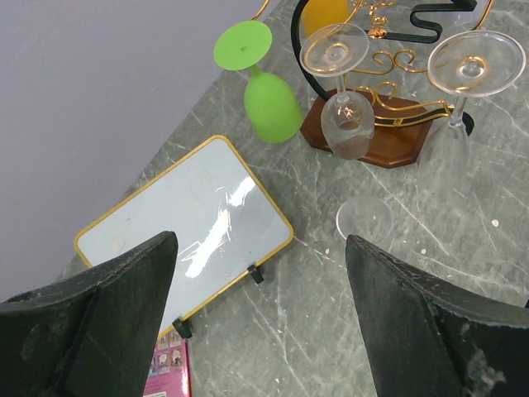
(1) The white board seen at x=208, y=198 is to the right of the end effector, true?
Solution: no
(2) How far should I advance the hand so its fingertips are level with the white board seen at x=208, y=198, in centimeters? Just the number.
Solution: 25.4
